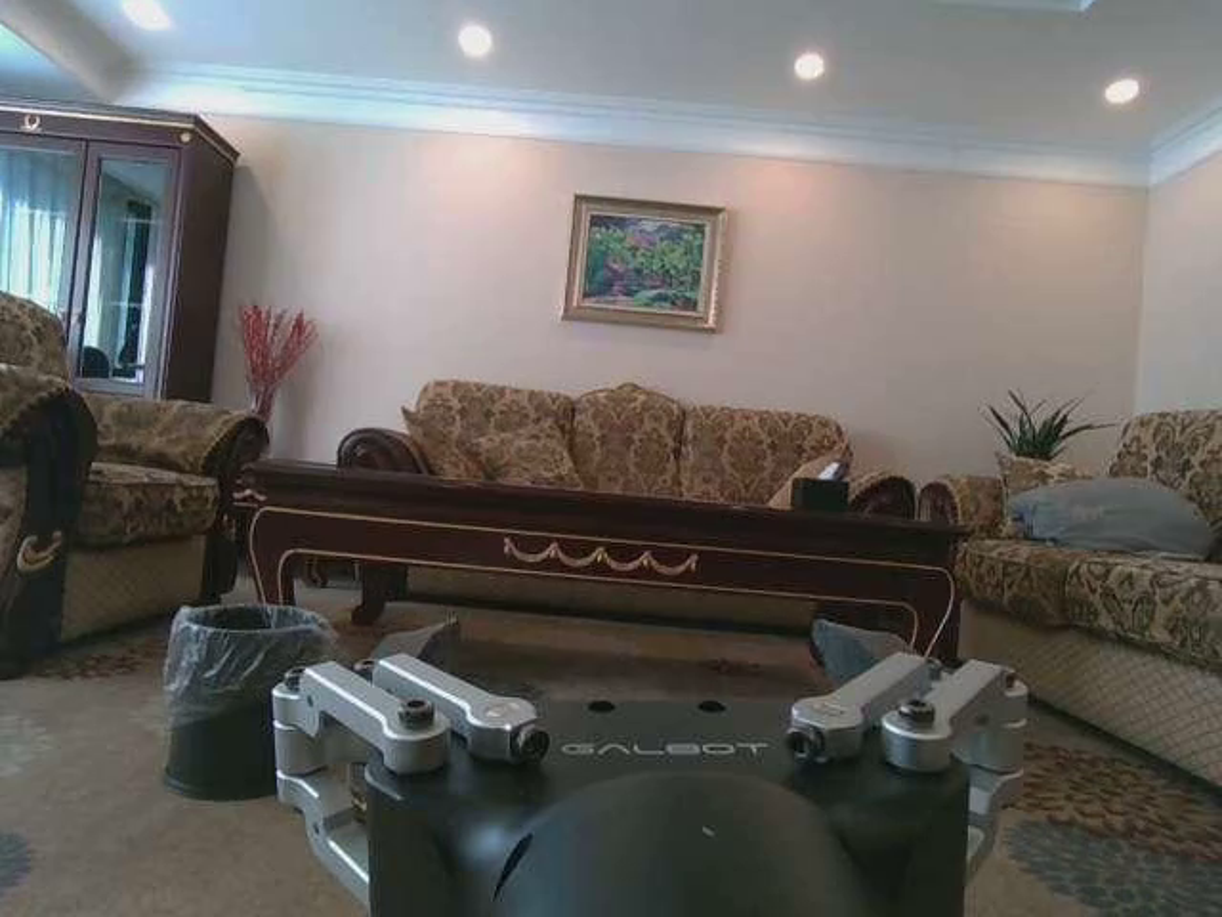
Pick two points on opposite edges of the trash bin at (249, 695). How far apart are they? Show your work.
Real size ≈ 32.4 cm
Opposite edges: (249, 606), (249, 797)
Size in the image = 797 - 606 = 191 px
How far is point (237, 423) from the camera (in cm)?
241.0
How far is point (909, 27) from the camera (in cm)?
309.5
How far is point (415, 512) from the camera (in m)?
1.754
